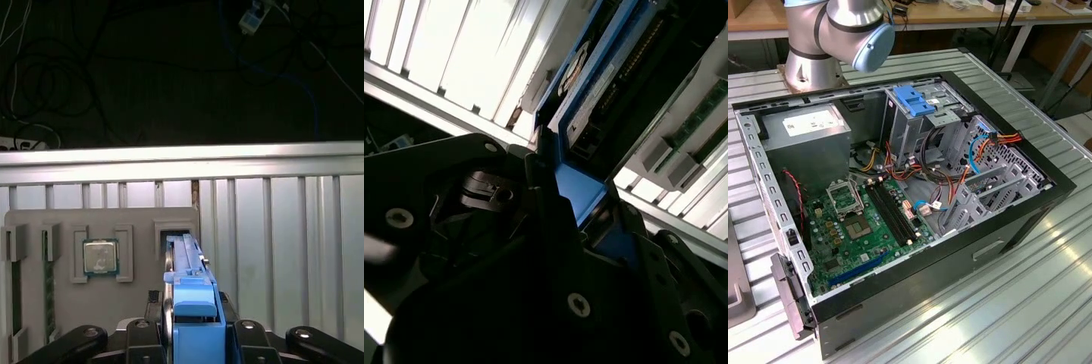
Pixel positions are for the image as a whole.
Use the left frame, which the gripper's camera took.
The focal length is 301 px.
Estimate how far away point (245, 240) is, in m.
0.334
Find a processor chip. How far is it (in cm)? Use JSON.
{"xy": [101, 257], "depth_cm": 30.7}
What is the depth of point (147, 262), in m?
0.319
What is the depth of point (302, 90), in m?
1.190
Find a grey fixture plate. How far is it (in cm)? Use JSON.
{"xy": [63, 304], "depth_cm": 31.7}
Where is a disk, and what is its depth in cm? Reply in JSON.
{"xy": [187, 299], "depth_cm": 12.3}
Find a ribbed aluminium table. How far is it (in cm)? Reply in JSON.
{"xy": [305, 251], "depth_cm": 33.6}
